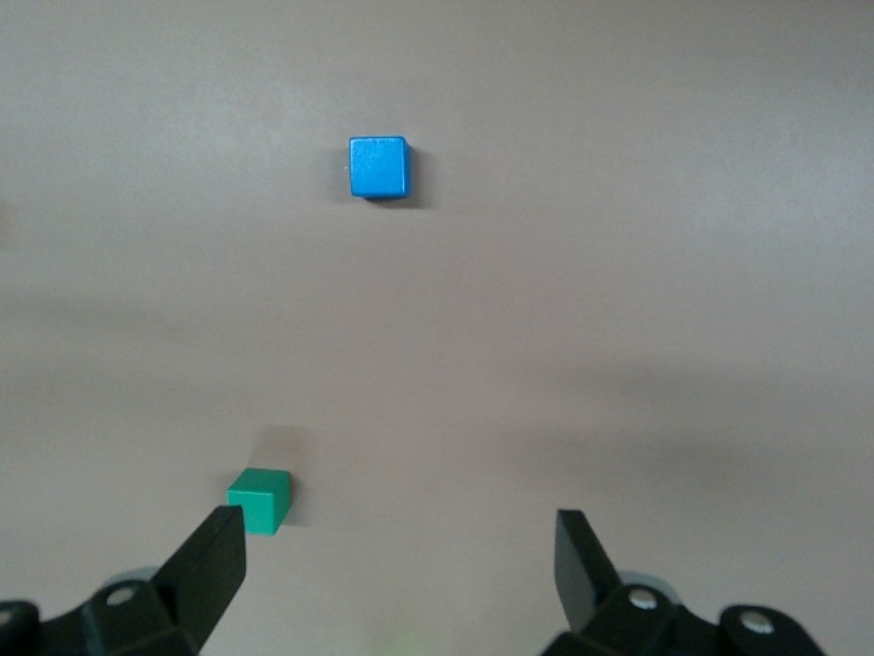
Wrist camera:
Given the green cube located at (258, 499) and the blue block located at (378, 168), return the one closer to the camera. blue block
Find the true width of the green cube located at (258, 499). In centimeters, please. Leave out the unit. 6.5
